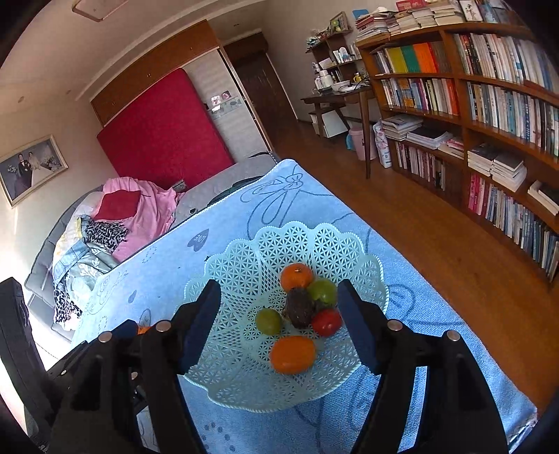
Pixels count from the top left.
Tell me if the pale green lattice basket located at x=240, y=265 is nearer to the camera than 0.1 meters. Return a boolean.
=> false
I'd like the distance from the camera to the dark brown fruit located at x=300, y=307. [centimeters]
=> Looks like 19.0 centimeters.
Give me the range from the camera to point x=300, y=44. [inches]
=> That's 91.7 inches.
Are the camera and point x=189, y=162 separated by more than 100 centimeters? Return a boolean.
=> true
